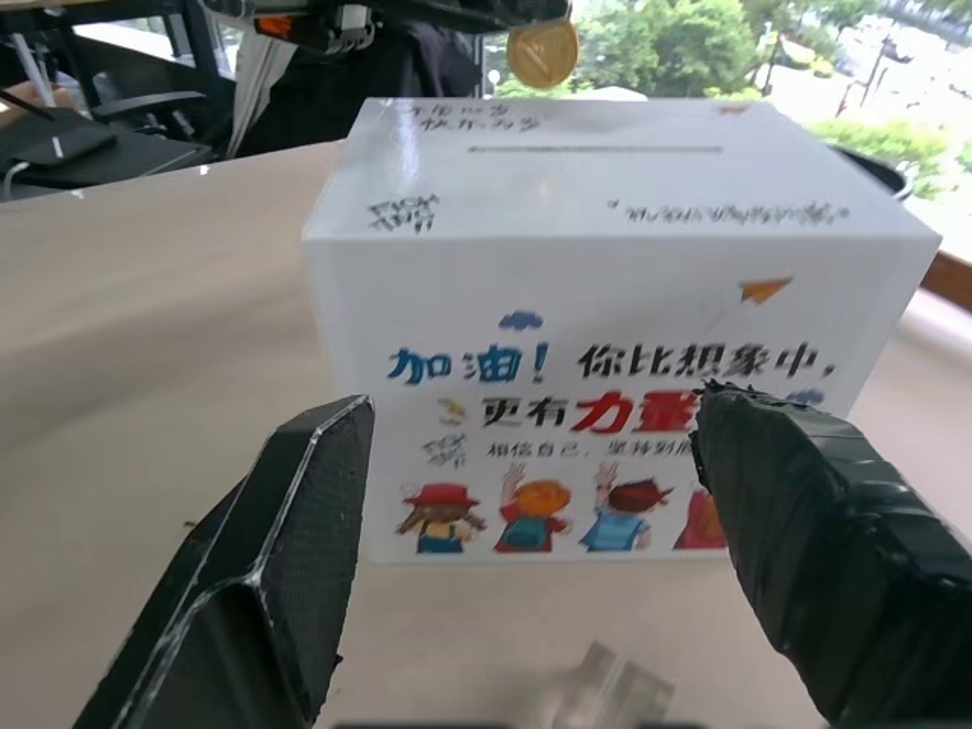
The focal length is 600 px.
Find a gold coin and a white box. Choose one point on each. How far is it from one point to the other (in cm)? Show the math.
Gold coin: pixel (542, 52), depth: about 22.3 cm
White box: pixel (617, 287), depth: about 16.1 cm
Difference in the image plane: about 9.8 cm
Depth difference = 22.3 - 16.1 = 6.2 cm
Distance = sqrt(difference in the image plane^2 + depth difference^2) = sqrt(9.8^2 + 6.2^2) = 11.6 cm
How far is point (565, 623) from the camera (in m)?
0.224
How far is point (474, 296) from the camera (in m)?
0.168
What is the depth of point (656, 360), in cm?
17.3
